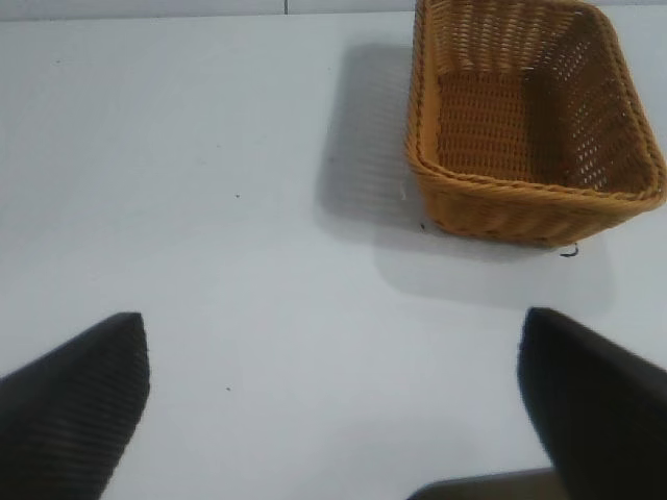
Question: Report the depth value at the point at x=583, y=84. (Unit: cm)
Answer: about 52.3 centimetres

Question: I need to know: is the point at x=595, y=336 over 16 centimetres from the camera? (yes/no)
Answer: no

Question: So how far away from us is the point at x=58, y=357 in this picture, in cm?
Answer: about 9.5 centimetres

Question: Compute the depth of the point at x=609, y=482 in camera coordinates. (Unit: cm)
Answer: about 9.0 centimetres

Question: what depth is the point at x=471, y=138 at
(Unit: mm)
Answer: about 527 millimetres

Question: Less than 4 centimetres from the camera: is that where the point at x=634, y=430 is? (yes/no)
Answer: no

